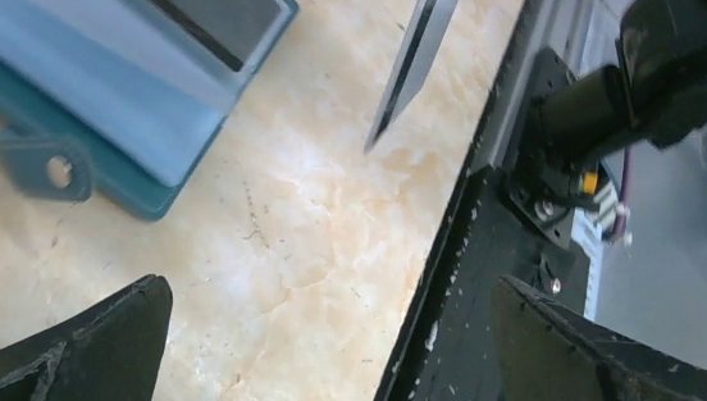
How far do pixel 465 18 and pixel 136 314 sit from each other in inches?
15.35

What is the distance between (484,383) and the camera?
0.304m

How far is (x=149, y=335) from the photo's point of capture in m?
0.127

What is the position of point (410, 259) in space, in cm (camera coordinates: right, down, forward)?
(3.1, 3.2, 30.6)

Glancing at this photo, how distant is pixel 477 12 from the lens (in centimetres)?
46.0

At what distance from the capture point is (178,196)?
228 millimetres

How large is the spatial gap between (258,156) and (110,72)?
0.247 feet

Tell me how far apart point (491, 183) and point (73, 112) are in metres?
0.266

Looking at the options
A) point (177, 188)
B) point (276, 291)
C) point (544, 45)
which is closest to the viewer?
point (177, 188)

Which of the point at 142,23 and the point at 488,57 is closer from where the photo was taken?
the point at 142,23

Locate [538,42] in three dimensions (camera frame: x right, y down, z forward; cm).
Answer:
(16.7, -14.2, 51.1)

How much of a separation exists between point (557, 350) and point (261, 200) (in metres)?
0.174

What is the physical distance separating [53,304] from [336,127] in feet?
0.559

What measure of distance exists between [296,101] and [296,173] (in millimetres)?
42

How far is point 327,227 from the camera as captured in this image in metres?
0.275

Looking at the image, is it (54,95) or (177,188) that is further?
(177,188)

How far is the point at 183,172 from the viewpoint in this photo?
8.59 inches

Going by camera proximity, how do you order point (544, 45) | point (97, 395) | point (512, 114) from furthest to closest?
point (544, 45) > point (512, 114) > point (97, 395)

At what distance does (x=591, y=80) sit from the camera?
0.401 metres

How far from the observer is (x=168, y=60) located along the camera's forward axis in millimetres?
234

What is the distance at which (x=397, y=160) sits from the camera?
1.077 ft

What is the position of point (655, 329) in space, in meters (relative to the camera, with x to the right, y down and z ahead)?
(0.241, 0.104, 0.449)

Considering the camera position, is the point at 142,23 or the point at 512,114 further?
the point at 512,114
